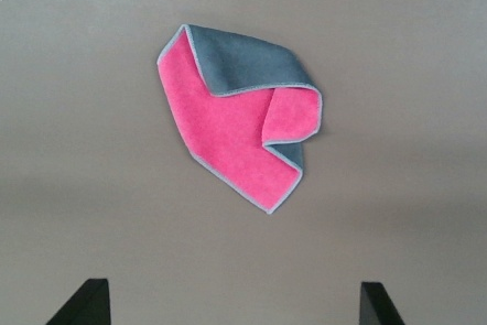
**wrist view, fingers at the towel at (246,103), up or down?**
Up

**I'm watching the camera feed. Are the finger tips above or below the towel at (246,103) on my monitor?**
Below

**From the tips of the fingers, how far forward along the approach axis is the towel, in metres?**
0.40 meters

